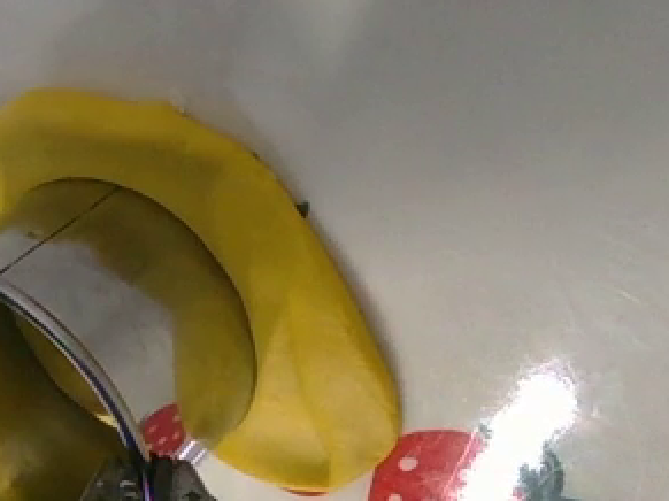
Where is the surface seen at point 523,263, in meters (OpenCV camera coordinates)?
(0.023, 0.002, 0.134)

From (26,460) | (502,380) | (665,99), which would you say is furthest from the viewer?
(26,460)

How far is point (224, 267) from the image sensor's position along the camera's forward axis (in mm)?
156

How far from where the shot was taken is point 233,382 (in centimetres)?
15.6

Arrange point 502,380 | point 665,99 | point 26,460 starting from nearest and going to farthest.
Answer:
point 665,99, point 502,380, point 26,460

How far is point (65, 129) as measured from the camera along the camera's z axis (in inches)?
6.24

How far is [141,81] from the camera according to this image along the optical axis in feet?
0.492

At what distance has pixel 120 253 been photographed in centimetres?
14.8

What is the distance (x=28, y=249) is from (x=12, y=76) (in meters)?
0.035

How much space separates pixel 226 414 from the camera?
0.157 m

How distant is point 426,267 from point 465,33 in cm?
3.3

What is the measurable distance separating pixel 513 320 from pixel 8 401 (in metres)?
0.089

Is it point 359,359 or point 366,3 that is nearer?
point 366,3

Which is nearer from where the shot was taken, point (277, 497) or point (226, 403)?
point (226, 403)

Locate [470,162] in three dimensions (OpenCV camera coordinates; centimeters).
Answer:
(1.6, -1.1, 13.0)

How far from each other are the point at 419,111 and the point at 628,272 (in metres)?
0.032

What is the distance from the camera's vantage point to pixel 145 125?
0.152 meters

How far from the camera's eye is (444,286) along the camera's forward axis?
141 millimetres

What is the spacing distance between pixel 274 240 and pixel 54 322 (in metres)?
0.036

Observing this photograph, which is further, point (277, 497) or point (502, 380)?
point (277, 497)

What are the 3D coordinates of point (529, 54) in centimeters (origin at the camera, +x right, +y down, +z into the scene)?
(2.1, -2.2, 12.0)

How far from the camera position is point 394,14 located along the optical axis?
0.412 ft
